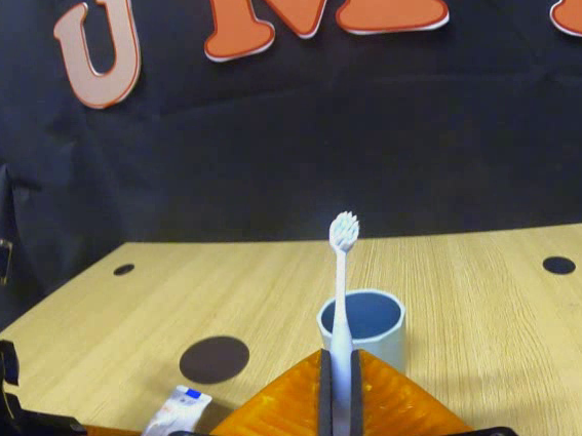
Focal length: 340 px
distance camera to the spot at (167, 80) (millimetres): 484
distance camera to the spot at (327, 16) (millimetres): 362
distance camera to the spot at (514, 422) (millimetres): 187
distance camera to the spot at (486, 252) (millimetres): 475
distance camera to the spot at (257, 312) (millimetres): 459
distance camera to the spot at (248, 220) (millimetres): 648
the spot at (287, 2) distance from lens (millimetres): 359
